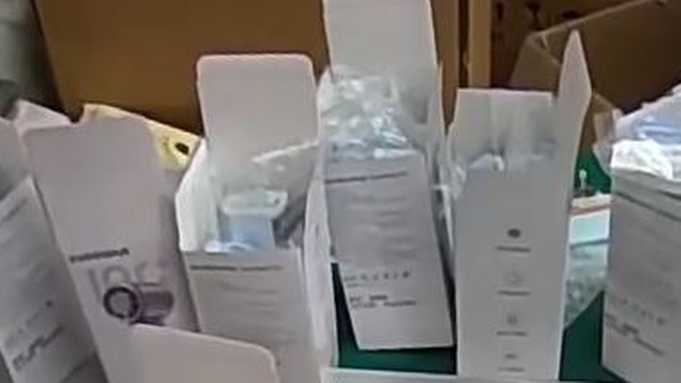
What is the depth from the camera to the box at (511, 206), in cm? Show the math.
Opposite edges: (574, 31), (535, 382)
Physical span across the line of sight ≈ 22.9 cm
Span in pixels = √((574 − 535)² + (382 − 31)²) = 353 px
Focal length ≈ 1090 px
Distance = focal length × physical span / span in pixels = 1090 × 22.9 / 353 = 70.7 cm
